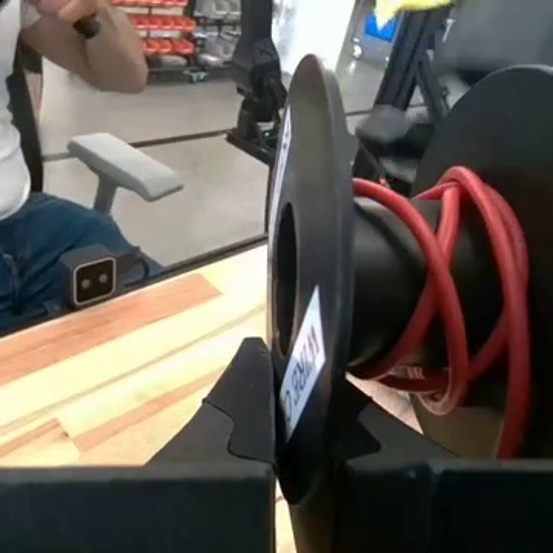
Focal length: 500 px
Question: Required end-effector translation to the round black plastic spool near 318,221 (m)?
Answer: 0.004 right, 0.036 up and 0.020 back

